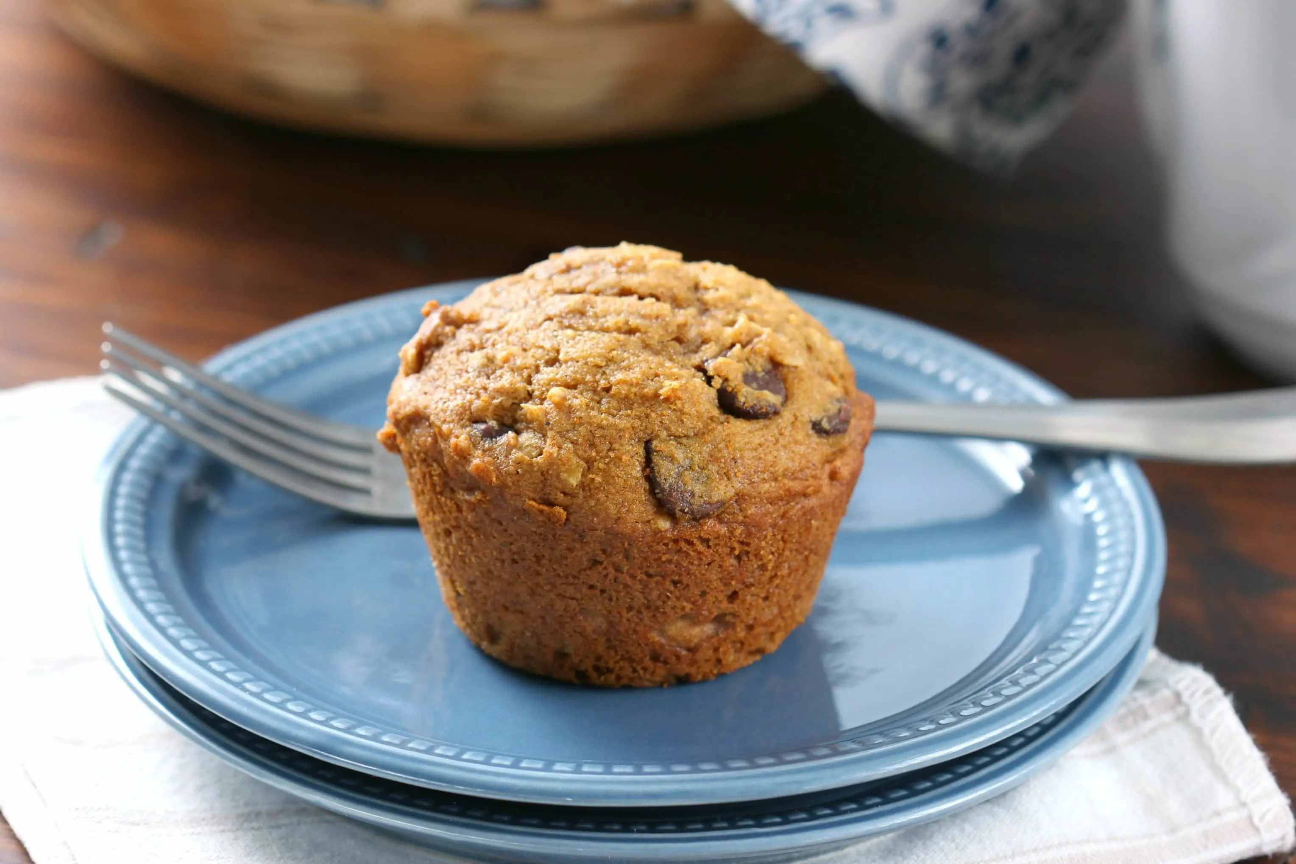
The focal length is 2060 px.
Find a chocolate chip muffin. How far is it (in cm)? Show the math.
Position in the image: (629, 461)
Edge pixels: (384, 430), (846, 492)
Size in pixels = √((846 − 384)² + (492 − 430)²) = 466 px
Actual size ≈ 7.2 cm
Distance = focal length × actual size / size in pixels = 2060 × 7.2 / 466 = 31.8 cm
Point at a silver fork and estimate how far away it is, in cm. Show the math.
Position in the image: (258, 430)
Edge pixels: (103, 358), (411, 503)
Size in pixels = √((411 − 103)² + (503 − 358)²) = 340 px
Actual size ≈ 5.9 cm
Distance = focal length × actual size / size in pixels = 2060 × 5.9 / 340 = 35.7 cm
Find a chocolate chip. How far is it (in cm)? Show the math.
Position in the image: (683, 480)
Edge pixels: (645, 443), (714, 512)
Size in pixels = √((714 − 645)² + (512 − 443)²) = 98 px
Actual size ≈ 1.4 cm
Distance = focal length × actual size / size in pixels = 2060 × 1.4 / 98 = 29.4 cm
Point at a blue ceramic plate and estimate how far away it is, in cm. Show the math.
Position in the image: (815, 711)
Edge pixels: (100, 595), (1158, 595)
Size in pixels = 1158 − 100 = 1058 px
Actual size ≈ 16.7 cm
Distance = focal length × actual size / size in pixels = 2060 × 16.7 / 1058 = 32.5 cm
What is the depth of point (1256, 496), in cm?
38.7
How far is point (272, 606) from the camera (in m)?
0.33
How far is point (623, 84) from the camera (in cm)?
45.0
